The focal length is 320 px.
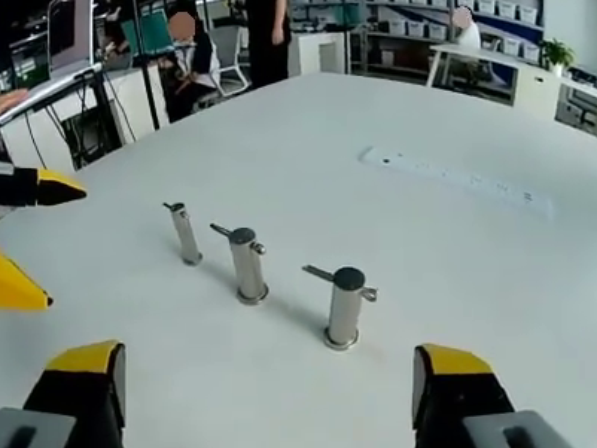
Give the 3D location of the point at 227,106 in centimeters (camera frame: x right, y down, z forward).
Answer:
(-17.2, -29.3, 73.1)

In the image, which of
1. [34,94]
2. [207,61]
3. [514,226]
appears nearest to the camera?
[514,226]

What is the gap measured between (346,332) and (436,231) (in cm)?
17.1

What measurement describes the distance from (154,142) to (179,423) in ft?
1.77

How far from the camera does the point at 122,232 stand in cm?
32.8

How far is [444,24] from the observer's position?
12.715 ft

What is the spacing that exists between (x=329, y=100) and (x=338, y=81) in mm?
236

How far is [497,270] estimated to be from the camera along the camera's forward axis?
0.26m

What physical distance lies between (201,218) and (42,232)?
0.24 m

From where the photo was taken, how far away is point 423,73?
447.9cm

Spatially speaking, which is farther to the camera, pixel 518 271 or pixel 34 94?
pixel 34 94

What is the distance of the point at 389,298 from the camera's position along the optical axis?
0.25 m

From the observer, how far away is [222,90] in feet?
7.75

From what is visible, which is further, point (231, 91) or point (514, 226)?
point (231, 91)

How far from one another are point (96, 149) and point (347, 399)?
278.8 cm

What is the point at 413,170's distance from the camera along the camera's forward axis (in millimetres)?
424

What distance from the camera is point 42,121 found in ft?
4.53

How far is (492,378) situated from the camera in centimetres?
7.7

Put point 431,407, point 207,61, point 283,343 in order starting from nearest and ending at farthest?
point 431,407 → point 283,343 → point 207,61

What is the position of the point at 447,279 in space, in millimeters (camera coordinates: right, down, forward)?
(137, 50, 262)

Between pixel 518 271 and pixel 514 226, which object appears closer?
pixel 518 271

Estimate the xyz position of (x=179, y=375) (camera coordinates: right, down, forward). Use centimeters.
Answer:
(-8.1, 11.0, 19.4)

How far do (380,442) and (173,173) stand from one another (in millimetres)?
434
